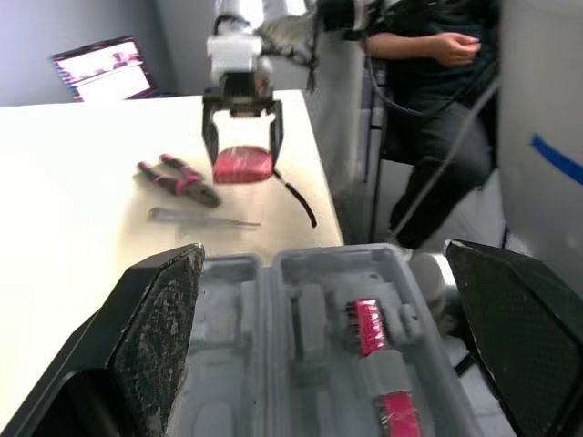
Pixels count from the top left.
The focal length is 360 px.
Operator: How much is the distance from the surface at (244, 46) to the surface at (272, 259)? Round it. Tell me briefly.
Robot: Estimated: 0.20m.
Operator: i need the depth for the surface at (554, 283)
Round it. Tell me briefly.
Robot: Depth: 0.07m.
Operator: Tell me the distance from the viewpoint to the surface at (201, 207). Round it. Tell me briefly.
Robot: 0.42m.
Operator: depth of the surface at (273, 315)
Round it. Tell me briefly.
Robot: Around 0.28m.
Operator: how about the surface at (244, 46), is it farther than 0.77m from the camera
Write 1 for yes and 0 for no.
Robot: 0
